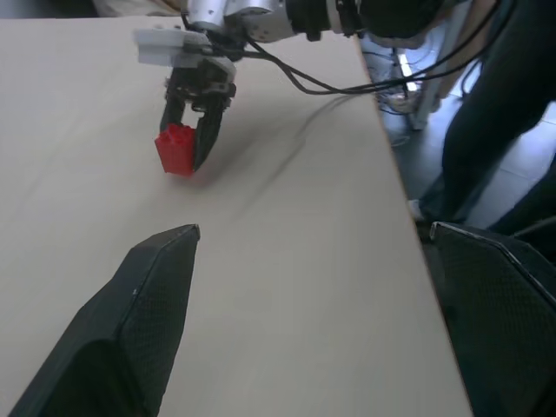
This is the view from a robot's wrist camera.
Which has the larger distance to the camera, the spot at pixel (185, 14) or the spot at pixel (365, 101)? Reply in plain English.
Farther: the spot at pixel (365, 101)
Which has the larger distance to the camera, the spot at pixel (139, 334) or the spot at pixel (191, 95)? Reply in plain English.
Farther: the spot at pixel (191, 95)
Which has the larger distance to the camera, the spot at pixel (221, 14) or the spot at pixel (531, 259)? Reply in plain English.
Farther: the spot at pixel (221, 14)
